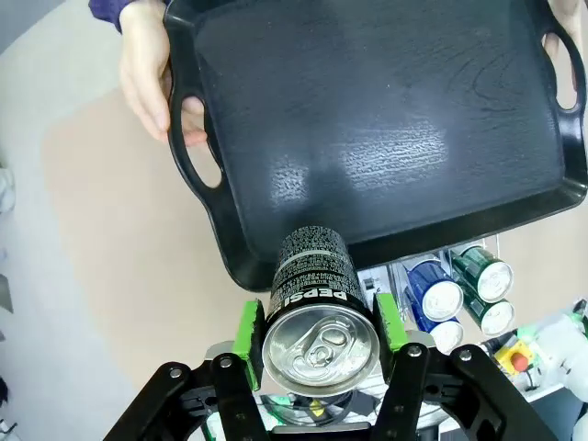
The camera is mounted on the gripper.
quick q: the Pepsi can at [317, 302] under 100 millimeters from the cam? No
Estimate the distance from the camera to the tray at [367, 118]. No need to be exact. 291 millimeters
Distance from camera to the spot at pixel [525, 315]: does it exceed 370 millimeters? Yes
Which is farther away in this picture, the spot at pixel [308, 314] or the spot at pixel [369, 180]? The spot at pixel [369, 180]
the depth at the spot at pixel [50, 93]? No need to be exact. 1310 millimeters
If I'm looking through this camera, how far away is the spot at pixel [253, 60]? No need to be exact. 287 millimeters
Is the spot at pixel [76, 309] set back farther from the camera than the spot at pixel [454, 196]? Yes
